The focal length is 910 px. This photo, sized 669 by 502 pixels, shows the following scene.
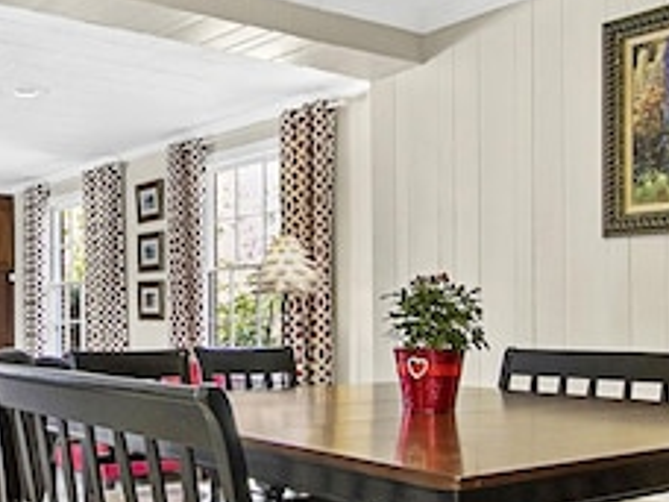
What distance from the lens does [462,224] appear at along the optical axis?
4.43 meters

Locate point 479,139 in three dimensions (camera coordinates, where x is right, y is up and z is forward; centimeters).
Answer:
(61, 48, 437)

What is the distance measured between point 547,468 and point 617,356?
1433 mm

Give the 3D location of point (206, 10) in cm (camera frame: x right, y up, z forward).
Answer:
(-53, 96, 375)

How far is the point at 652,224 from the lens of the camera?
375 cm

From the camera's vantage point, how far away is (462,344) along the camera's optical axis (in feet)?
7.42

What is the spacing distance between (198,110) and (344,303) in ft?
5.72

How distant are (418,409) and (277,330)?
3.60 m

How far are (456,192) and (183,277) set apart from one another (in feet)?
8.91

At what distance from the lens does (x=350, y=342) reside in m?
5.38

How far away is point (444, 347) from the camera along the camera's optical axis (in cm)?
222

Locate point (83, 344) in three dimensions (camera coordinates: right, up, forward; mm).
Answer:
(-2265, -840, 7915)

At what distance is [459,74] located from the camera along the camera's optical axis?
4469 mm

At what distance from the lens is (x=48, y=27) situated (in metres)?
4.37

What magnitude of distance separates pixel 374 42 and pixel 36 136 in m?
3.42

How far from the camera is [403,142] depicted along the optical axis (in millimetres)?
4719

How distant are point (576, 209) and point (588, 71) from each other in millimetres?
545

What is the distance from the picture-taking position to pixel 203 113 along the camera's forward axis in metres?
6.26
